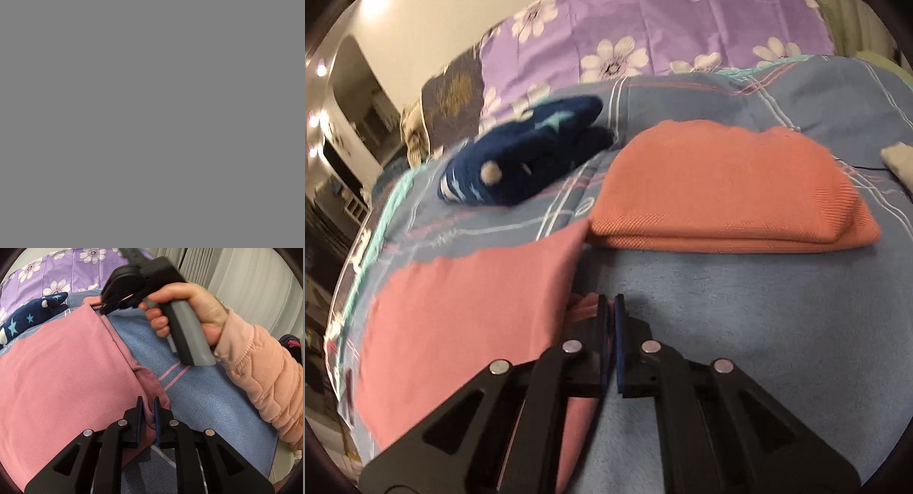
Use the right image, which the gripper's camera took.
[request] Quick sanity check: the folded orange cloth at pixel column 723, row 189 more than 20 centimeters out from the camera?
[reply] No.
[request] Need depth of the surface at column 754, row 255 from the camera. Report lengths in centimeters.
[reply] Depth: 11.1 centimeters.
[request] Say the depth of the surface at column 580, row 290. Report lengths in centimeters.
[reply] About 14.1 centimeters from the camera.
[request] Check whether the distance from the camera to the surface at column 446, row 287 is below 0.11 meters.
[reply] No.
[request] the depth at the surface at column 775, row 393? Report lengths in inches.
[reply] That's 2.6 inches.
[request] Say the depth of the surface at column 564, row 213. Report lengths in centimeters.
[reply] About 19.4 centimeters from the camera.
